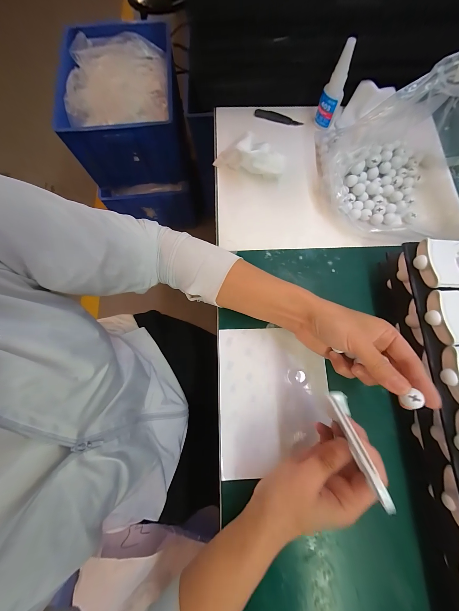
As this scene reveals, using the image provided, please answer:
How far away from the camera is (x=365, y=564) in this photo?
0.825 feet

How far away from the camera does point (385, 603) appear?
0.794ft

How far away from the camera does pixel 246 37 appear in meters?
0.315

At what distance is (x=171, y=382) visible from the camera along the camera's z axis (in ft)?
1.363

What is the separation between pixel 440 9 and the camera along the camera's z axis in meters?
0.310

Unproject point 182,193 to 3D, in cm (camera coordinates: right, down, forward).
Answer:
(-21.9, -52.6, 107.5)

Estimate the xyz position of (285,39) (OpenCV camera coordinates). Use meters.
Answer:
(0.079, -0.376, 0.326)

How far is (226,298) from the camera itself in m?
0.291

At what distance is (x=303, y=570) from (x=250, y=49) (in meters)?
0.655

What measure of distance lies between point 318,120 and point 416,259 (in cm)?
30.9

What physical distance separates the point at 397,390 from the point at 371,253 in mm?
221

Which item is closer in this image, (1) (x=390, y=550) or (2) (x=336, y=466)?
(2) (x=336, y=466)

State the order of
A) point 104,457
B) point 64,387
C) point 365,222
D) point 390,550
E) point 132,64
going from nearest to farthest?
point 64,387
point 104,457
point 390,550
point 365,222
point 132,64

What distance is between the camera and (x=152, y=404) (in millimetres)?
382

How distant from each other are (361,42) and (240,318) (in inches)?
17.11

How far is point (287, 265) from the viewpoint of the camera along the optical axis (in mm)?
340

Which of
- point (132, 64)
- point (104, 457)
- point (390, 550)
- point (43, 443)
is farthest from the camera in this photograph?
point (132, 64)

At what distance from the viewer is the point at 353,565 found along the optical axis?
0.251 metres

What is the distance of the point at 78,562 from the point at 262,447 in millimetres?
188

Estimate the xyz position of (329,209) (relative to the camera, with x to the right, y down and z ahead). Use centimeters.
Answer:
(15.4, -14.7, 35.4)

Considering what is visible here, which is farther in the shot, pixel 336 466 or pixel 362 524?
pixel 362 524

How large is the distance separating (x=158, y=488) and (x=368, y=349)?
1.273ft

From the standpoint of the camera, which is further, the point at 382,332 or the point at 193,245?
the point at 193,245
